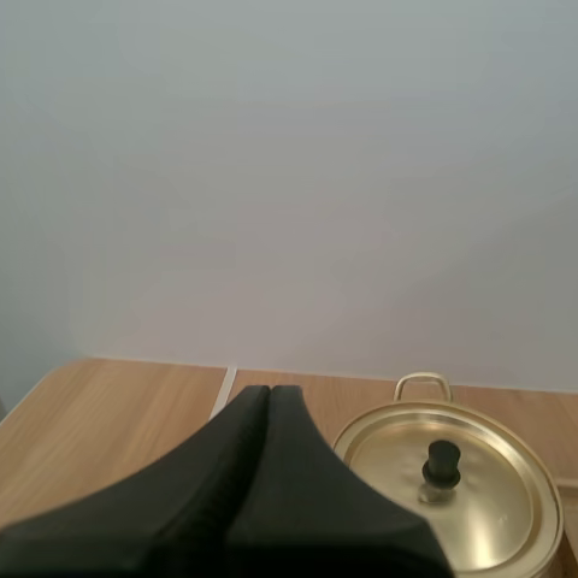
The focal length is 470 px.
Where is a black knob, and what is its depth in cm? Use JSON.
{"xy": [441, 469], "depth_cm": 33.4}
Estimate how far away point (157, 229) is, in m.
0.493
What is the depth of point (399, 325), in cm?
52.8
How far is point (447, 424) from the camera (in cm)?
41.1
